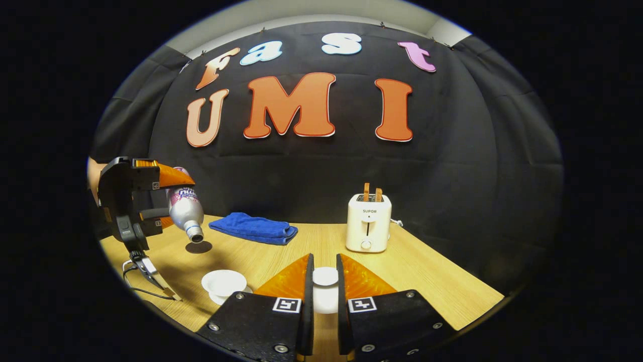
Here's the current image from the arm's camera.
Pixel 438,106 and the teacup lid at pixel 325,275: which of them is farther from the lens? pixel 438,106
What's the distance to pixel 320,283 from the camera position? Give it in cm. 9.9 centimeters
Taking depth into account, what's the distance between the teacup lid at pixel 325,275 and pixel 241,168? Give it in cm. 70.1 centimeters
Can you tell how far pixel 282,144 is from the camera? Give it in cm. 64.5 centimeters
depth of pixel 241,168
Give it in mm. 675 millimeters
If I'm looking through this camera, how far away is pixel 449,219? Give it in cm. 53.5 centimeters
